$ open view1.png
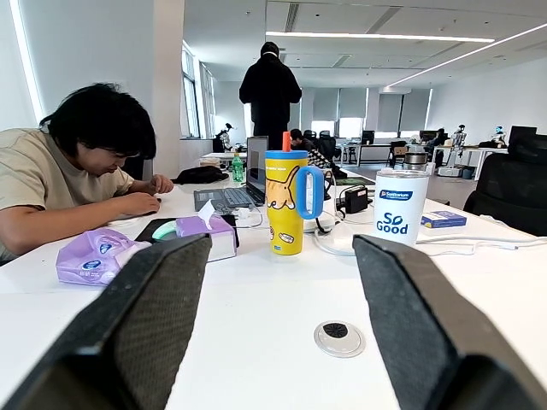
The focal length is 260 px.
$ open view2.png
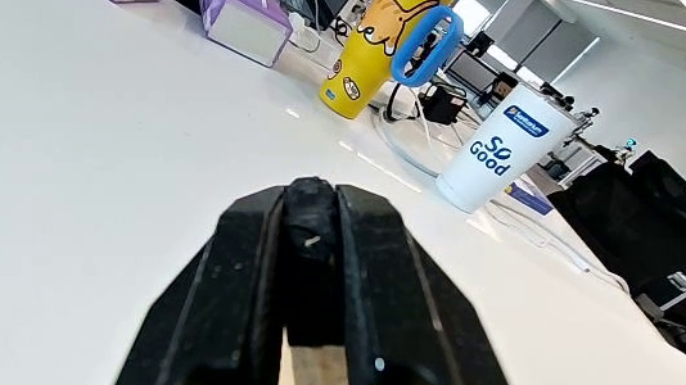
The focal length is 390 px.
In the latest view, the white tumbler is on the right.
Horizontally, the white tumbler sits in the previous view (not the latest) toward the right.
